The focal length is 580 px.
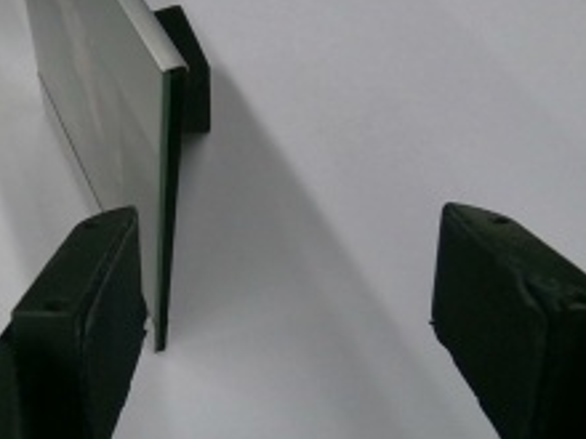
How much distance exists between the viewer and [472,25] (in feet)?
1.120

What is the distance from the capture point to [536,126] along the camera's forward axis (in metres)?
0.307

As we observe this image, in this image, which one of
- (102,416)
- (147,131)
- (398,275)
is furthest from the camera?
(398,275)

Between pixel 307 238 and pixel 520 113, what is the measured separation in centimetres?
13.4

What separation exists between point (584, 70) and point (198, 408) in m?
0.268

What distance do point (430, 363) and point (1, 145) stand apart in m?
0.241

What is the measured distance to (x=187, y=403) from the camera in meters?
0.238

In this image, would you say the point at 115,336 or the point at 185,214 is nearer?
the point at 115,336

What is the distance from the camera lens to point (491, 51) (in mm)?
331

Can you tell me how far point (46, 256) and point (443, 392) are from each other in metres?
0.188

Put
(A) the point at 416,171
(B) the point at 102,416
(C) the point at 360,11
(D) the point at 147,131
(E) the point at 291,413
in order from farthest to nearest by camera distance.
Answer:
(C) the point at 360,11 > (A) the point at 416,171 > (E) the point at 291,413 > (D) the point at 147,131 > (B) the point at 102,416

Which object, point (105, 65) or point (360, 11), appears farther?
point (360, 11)

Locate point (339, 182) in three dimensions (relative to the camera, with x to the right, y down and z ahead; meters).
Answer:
(0.022, -0.019, 0.289)

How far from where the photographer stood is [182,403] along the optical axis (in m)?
0.238

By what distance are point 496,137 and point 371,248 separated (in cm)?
9.3

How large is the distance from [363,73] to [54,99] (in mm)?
166

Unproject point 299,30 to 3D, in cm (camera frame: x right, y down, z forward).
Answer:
(0.3, -11.1, 33.8)

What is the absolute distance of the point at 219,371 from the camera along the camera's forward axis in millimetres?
245

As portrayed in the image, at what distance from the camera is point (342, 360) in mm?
249

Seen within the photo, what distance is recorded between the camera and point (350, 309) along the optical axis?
0.850 ft

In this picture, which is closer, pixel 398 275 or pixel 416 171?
pixel 398 275

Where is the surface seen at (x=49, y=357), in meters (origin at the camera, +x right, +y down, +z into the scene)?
(-0.029, 0.016, 0.066)

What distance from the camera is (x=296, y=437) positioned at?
234 mm
